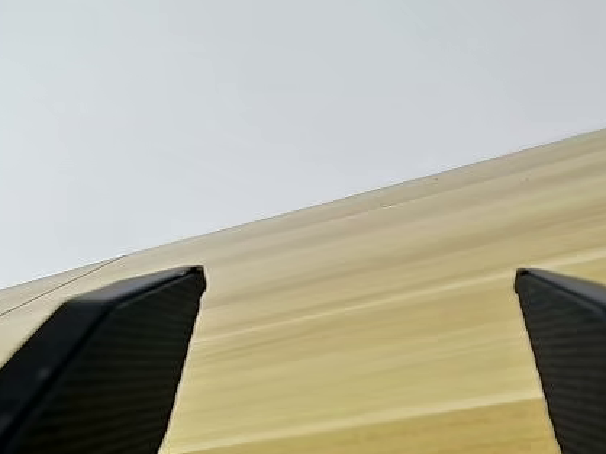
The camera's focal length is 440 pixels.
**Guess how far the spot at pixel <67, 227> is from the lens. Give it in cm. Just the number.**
69.9

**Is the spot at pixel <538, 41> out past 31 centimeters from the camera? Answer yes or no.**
Yes.

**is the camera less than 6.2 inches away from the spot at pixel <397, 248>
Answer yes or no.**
No.

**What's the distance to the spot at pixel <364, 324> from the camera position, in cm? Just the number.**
27.6

